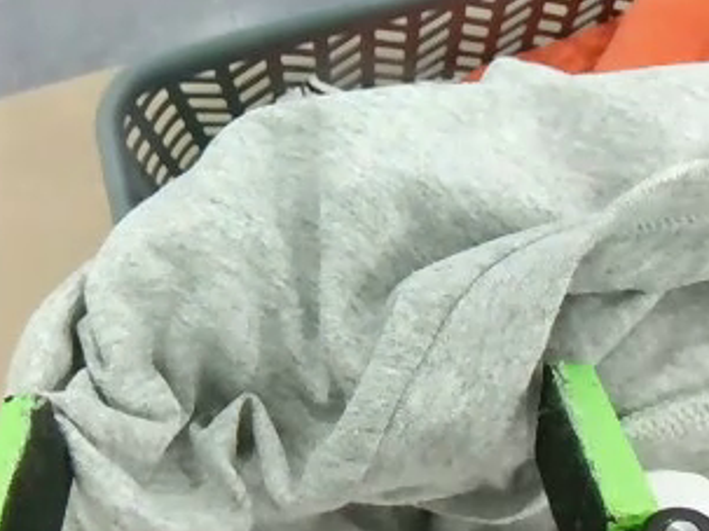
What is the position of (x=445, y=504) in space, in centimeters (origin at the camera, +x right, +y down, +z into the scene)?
(1.7, 4.5, 15.6)

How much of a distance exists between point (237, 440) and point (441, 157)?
0.065m

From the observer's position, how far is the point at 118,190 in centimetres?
26.2

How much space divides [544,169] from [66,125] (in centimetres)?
31.3

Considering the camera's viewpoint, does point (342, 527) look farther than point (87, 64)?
No

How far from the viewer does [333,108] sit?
0.168m

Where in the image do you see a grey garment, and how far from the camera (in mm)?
(480, 347), 135 mm

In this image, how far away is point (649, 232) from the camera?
134 millimetres

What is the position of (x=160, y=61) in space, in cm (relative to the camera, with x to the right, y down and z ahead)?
(-6.7, -6.9, 28.1)

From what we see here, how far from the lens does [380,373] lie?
0.140 m

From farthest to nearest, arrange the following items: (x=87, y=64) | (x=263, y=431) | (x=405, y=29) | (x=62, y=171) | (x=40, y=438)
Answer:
(x=87, y=64)
(x=62, y=171)
(x=405, y=29)
(x=263, y=431)
(x=40, y=438)

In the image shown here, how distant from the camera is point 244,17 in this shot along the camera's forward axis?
138.7cm

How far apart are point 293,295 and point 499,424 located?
1.78 inches

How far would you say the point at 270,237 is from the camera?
0.519 ft

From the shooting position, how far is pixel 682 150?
0.502 feet

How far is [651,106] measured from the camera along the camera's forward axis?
0.519ft

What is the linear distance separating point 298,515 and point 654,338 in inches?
2.80

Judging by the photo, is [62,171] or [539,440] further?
[62,171]
